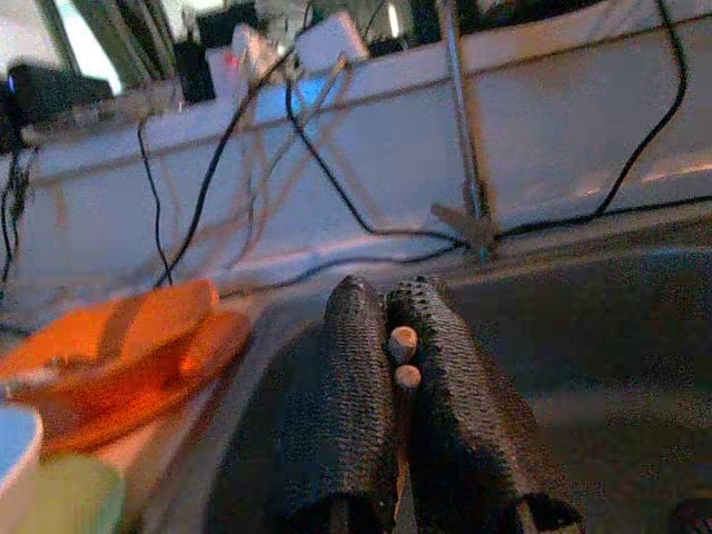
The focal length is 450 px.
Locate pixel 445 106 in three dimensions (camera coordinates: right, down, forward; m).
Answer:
(0.095, -0.171, 0.488)

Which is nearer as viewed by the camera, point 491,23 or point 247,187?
point 491,23

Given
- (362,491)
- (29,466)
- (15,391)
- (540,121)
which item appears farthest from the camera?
(540,121)

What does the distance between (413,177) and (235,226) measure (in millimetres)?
228

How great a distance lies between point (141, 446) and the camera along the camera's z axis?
0.32 m

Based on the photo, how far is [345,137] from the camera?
512 millimetres

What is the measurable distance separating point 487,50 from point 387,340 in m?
0.46

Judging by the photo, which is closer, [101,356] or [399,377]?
[399,377]

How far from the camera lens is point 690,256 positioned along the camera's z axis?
41.5 cm

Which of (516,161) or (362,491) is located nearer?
(362,491)

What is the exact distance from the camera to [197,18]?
530mm

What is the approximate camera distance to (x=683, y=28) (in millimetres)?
445

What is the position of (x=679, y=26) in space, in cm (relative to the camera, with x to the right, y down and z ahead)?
(31.9, -23.5, 44.2)

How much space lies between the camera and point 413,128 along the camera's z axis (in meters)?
0.50

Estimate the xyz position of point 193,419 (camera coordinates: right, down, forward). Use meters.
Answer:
(-0.127, 0.121, 0.339)

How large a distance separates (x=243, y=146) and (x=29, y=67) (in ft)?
0.98

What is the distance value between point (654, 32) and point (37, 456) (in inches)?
23.87

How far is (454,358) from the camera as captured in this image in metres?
0.07

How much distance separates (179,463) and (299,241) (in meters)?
0.32

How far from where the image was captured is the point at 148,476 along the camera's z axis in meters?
0.28

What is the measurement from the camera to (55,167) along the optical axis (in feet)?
1.74

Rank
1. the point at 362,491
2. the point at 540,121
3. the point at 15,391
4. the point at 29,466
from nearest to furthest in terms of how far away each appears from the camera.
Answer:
the point at 362,491 < the point at 29,466 < the point at 15,391 < the point at 540,121

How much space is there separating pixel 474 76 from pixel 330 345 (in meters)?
0.47
